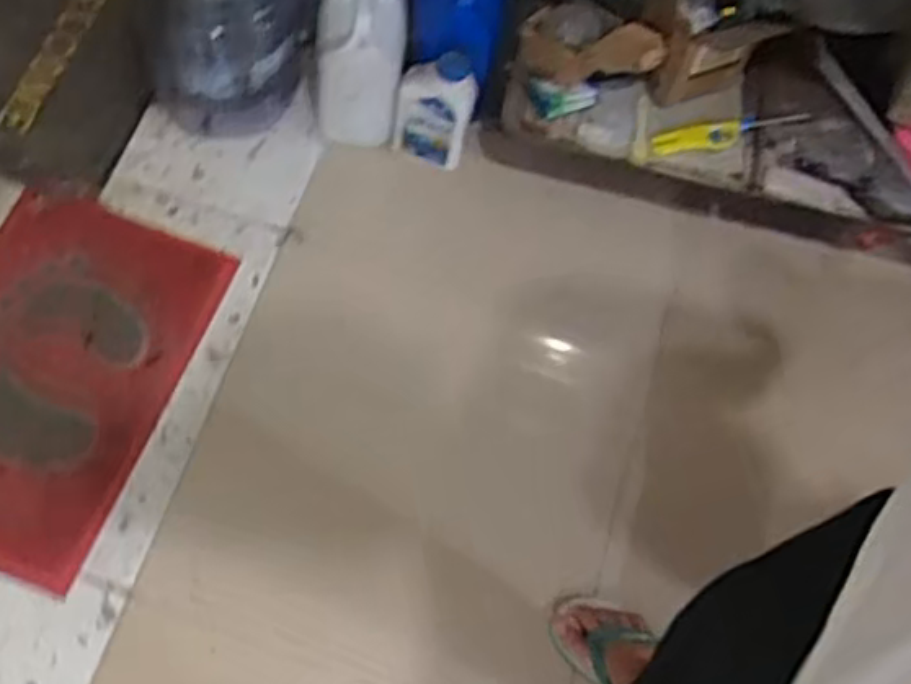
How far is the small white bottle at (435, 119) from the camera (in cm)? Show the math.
Edges: (456, 53), (423, 160)
Physical size ≈ 17.2 cm
Size in the image = √((456 - 423)² + (160 - 53)²) = 112 px
Focal length ≈ 1000 px
Depth = focal length × physical size / size in the image = 1000 × 17.2 / 112 = 153.6 cm
